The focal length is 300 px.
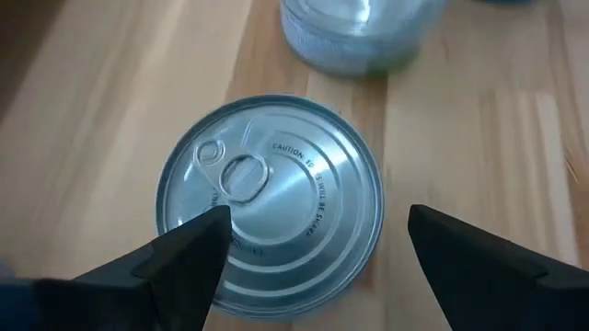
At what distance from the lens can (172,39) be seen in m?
0.176

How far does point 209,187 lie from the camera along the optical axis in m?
0.116

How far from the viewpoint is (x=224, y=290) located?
106 millimetres

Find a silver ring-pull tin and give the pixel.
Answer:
(271,199)

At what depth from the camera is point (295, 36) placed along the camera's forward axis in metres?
0.156

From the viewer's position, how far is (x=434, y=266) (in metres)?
0.091

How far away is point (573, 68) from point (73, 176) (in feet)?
0.894

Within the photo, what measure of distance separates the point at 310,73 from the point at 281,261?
0.346 feet

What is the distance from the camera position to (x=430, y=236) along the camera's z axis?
0.092m

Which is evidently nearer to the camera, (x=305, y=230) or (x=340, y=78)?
(x=305, y=230)

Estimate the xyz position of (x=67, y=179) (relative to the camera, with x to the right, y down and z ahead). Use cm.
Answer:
(-11.7, 0.6, 15.0)

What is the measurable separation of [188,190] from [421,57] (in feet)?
0.467

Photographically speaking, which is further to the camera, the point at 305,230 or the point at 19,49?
the point at 19,49

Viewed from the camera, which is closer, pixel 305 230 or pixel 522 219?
pixel 305 230

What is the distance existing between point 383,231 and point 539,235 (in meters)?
0.071

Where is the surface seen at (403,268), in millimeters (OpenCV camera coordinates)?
(47, 45, 132)

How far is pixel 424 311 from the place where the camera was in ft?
0.413

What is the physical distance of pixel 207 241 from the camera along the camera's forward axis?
84 mm
